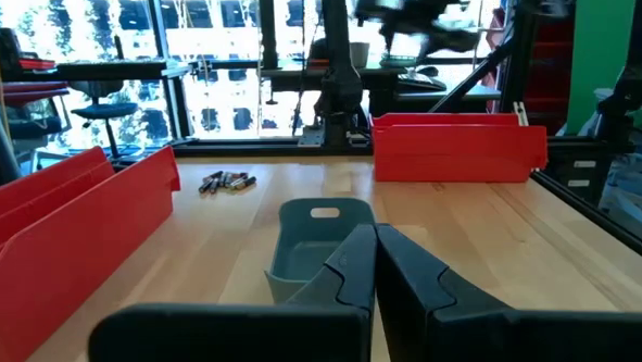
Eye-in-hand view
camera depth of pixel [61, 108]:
3.21 metres
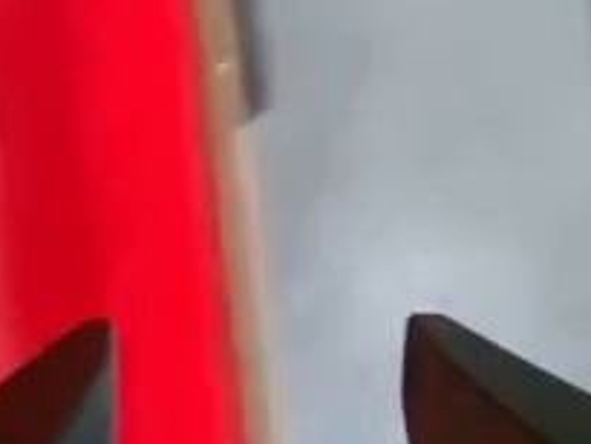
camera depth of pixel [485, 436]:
0.09 metres
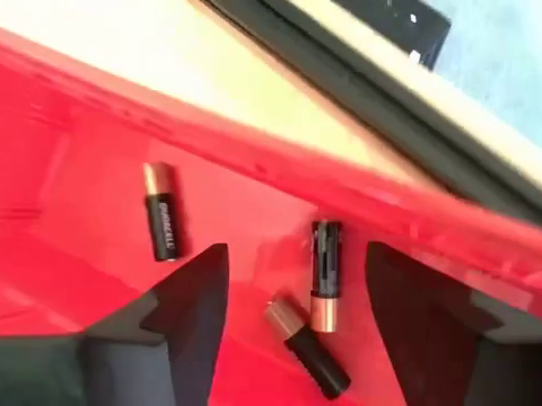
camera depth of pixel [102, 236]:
0.20 metres
